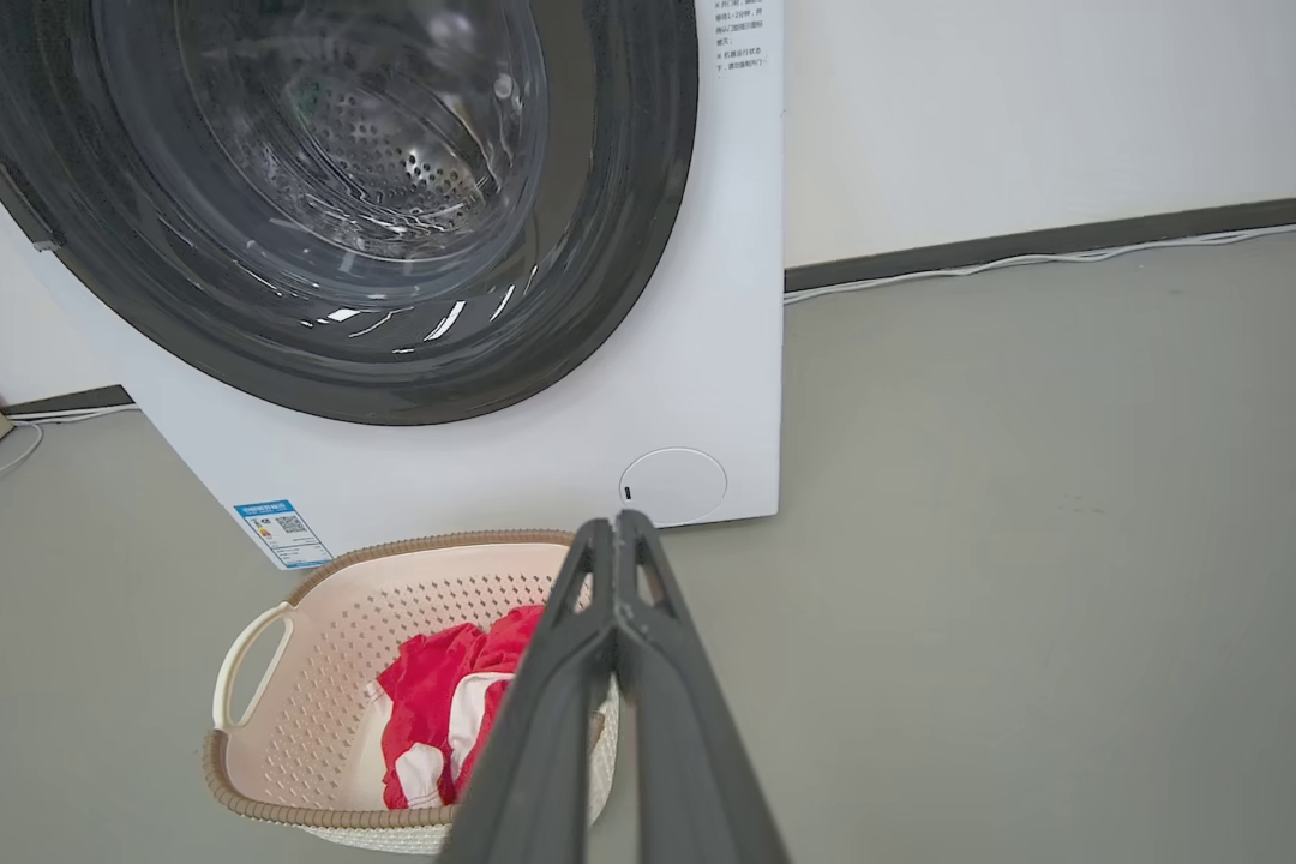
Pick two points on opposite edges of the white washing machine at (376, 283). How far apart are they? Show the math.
Physical size ≈ 63.6 cm
Edge pixels: (46, 283), (781, 283)
Size in pixels = 781 - 46 = 735 px
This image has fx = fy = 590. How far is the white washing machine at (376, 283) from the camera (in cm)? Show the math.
Depth = focal length × physical size / size in pixels = 590 × 63.6 / 735 = 51.1 cm
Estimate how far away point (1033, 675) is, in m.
0.503
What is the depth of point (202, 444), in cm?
62.3
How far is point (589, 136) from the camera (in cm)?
41.8
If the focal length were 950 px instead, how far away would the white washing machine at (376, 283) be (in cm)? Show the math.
Depth = focal length × physical size / size in pixels = 950 × 63.6 / 735 = 82.2 cm
